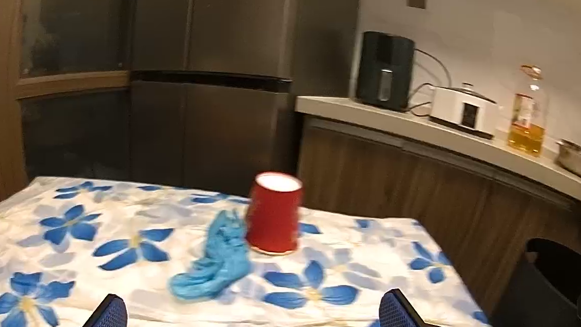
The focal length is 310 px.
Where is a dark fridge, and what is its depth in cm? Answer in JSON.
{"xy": [205, 26], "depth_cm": 88.0}
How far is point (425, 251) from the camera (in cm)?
44.6
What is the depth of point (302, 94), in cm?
95.2
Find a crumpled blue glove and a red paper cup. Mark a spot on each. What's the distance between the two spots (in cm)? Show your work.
Crumpled blue glove: pixel (215, 263), depth ~ 30.6 cm
Red paper cup: pixel (273, 211), depth ~ 35.6 cm
Difference in the image plane ~ 7.9 cm
Depth difference = 35.6 - 30.6 = 5.0 cm
Straight-line distance = sqrt(difference in the image plane**2 + depth difference**2) = sqrt(7.9**2 + 5.0**2) = 9.3 cm
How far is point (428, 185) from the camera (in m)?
0.800
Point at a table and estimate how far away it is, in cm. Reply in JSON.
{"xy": [0, 253], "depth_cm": 28.2}
